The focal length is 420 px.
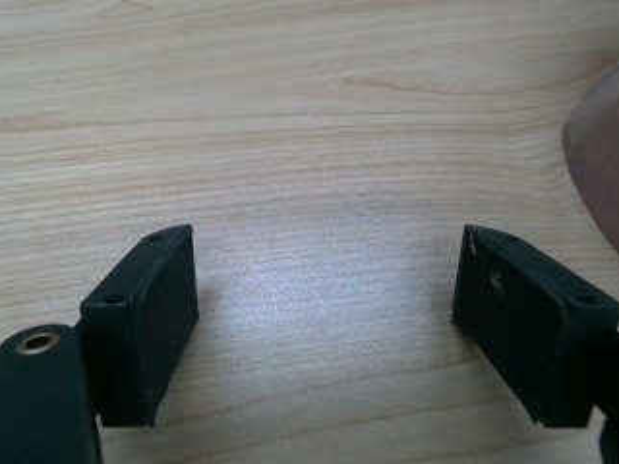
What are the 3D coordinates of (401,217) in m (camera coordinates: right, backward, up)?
(0.026, -0.121, 0.004)

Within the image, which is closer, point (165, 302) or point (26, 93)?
point (165, 302)

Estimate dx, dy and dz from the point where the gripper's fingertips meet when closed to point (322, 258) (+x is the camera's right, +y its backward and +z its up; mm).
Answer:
(0, 0, 1)

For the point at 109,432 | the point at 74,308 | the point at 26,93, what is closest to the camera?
the point at 109,432

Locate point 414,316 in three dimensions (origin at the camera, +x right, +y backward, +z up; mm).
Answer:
(26, -107, -21)

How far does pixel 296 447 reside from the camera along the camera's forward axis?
91mm

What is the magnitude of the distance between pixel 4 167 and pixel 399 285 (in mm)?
122

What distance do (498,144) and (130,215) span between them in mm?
114

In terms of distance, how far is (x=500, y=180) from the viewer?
0.424 ft

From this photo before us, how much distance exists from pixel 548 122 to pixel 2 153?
0.574 feet

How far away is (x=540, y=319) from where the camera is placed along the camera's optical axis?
0.071m

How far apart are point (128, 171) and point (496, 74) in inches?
5.10

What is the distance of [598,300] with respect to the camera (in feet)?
0.216

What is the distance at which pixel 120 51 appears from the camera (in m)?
0.150

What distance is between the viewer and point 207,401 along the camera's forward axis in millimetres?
94

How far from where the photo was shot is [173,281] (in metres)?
0.076

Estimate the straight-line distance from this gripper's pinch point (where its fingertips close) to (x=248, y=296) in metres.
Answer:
0.022

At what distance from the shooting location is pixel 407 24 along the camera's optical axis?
0.164m

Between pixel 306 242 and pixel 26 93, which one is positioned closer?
pixel 306 242

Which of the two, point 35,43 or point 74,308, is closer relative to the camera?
point 74,308

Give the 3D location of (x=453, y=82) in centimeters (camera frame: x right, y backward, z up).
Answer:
(5.0, -14.9, 5.2)

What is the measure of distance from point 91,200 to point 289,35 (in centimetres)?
9.4

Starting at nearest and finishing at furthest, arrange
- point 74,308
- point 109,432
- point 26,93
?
point 109,432 < point 74,308 < point 26,93

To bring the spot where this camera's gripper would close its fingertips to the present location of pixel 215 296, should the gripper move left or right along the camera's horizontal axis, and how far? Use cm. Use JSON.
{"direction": "left", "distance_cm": 2.7}

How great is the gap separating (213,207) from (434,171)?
6.7cm

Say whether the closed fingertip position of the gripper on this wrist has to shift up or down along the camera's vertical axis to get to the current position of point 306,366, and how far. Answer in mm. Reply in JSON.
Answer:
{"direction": "down", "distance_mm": 24}

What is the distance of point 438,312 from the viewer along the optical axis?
0.354 feet
